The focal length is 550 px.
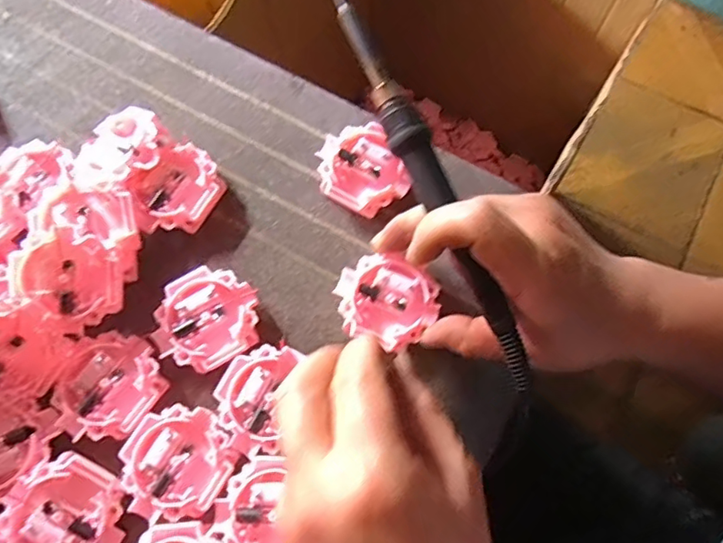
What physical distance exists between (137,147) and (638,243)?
933mm

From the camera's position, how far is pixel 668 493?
1.572 feet

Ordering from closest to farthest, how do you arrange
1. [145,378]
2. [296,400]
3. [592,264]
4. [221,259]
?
1. [296,400]
2. [592,264]
3. [145,378]
4. [221,259]

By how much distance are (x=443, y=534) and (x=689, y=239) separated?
1011 millimetres

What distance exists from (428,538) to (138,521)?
0.17 m

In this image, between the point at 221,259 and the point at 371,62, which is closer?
the point at 371,62

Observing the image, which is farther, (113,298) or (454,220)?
(113,298)

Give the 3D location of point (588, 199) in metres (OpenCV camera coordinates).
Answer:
(0.436, -0.138, 1.020)

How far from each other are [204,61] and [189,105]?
3.3 cm

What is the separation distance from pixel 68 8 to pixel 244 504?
1.108 ft

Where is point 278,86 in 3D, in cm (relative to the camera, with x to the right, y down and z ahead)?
(-5.1, -11.7, 35.1)

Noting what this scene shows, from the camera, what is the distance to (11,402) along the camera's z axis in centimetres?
28.8

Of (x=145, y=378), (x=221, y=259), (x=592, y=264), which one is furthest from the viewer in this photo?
(x=221, y=259)

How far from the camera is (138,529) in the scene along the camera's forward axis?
10.95 inches

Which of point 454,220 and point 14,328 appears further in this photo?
point 14,328

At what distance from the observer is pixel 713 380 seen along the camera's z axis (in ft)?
0.98

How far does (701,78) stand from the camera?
107.2cm

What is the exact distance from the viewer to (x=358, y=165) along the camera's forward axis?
1.048 feet

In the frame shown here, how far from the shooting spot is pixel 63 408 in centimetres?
28.9

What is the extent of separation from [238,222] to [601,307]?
0.20 m

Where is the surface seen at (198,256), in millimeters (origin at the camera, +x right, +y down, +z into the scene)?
(-92, -8, 320)

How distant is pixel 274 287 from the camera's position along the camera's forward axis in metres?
0.32

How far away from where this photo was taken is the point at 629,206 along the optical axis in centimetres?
101.3
